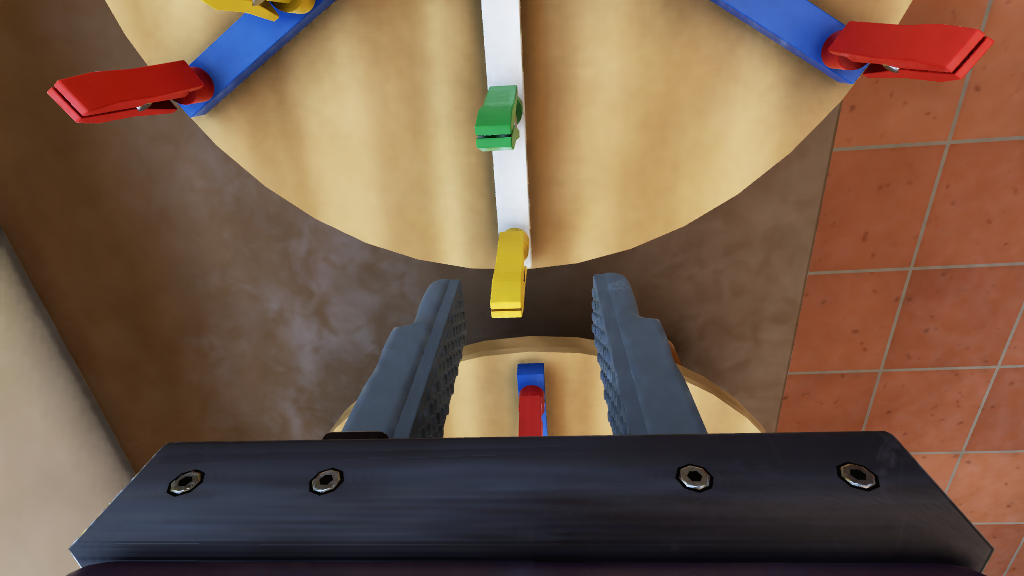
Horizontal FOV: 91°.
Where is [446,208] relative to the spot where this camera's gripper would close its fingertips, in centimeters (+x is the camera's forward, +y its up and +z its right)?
(10.2, 4.7, -4.0)

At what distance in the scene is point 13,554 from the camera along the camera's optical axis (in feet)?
1.405

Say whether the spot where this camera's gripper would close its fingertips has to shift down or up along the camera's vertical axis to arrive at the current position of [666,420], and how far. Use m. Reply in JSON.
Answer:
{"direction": "down", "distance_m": 0.020}

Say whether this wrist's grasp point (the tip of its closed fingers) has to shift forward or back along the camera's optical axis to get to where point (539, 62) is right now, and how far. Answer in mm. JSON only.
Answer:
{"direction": "forward", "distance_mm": 69}

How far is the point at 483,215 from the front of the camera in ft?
0.875

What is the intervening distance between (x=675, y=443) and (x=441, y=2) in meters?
0.219

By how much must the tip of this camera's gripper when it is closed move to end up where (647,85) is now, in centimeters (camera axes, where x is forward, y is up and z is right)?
(7.1, 9.9, 5.8)

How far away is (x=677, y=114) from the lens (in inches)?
9.44

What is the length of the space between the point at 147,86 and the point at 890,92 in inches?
50.26

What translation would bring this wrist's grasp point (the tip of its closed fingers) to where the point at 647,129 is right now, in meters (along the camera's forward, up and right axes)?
(0.080, 0.081, 0.060)

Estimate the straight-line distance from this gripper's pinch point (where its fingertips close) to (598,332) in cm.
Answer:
3.0

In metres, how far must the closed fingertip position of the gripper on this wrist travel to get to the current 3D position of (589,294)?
0.262

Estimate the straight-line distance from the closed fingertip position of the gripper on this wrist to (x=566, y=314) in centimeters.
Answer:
26.8

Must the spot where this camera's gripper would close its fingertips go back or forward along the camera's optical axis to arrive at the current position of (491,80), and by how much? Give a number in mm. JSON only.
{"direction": "forward", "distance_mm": 62}

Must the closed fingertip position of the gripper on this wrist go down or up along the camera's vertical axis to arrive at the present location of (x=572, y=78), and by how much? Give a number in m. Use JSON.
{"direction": "up", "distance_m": 0.103}

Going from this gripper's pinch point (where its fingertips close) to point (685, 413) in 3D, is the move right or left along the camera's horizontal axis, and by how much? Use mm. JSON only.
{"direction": "right", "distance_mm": 28}

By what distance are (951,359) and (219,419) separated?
162.7cm

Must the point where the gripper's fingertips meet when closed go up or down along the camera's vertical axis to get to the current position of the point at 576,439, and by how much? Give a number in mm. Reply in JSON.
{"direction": "down", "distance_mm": 17}

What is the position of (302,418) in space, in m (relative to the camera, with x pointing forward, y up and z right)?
(0.494, -0.128, -0.205)

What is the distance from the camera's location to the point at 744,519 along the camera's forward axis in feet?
0.200
